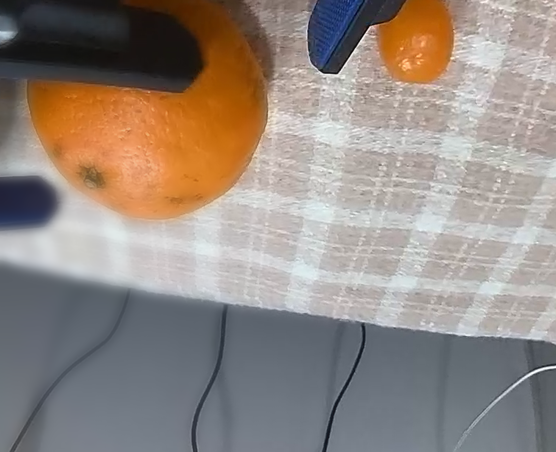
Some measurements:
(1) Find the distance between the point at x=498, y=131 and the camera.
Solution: 15.1 centimeters
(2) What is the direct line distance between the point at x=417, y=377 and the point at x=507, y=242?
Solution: 26.5 centimeters
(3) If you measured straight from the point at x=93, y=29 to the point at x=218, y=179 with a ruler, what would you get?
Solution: 6.2 centimeters
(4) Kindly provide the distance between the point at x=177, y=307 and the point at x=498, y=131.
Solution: 37.5 centimeters
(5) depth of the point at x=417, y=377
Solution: 41.3 centimeters
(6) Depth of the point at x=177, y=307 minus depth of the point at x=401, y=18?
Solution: 34.1 centimeters
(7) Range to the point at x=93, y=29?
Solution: 6.7 centimeters
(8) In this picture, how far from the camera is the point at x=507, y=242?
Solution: 18.9 centimeters
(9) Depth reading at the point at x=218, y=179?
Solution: 12.3 centimeters
